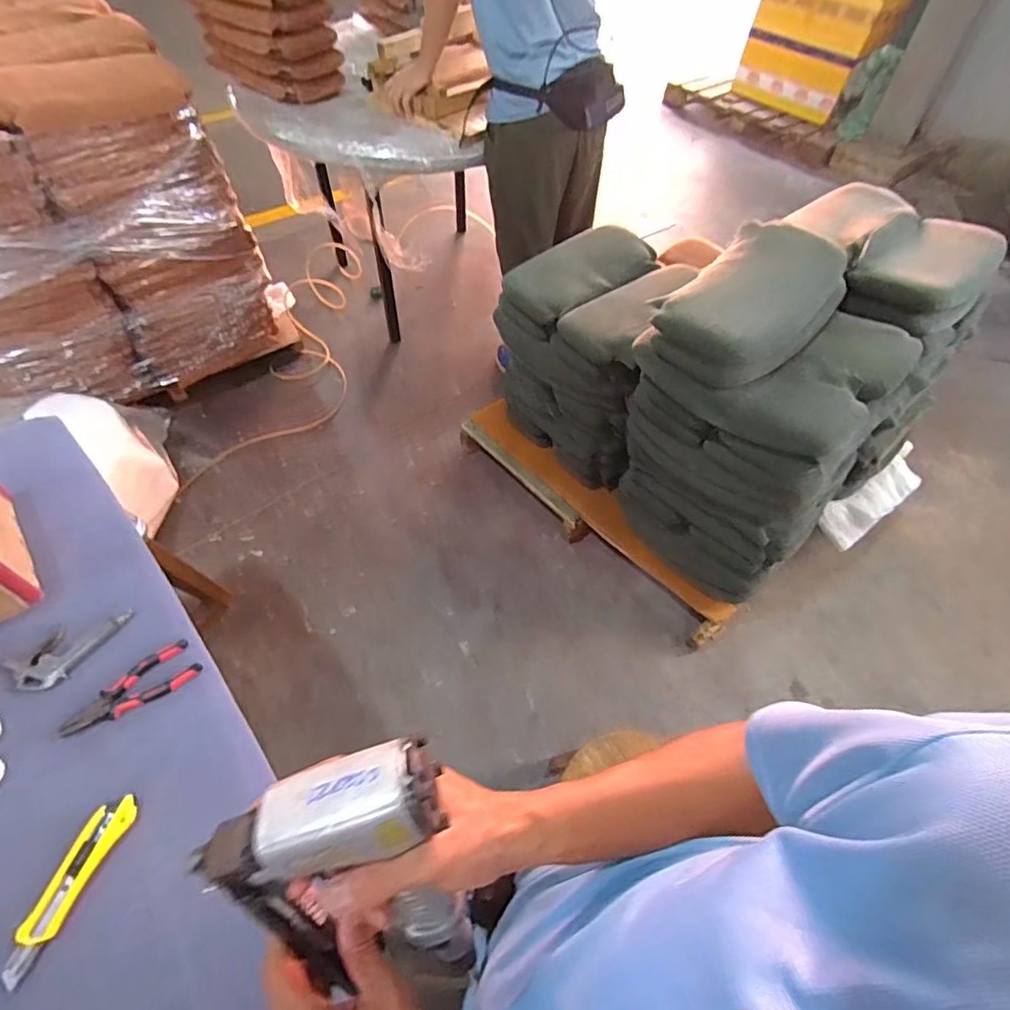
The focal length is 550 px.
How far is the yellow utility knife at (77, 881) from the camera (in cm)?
57.5
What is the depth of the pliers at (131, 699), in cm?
69.2
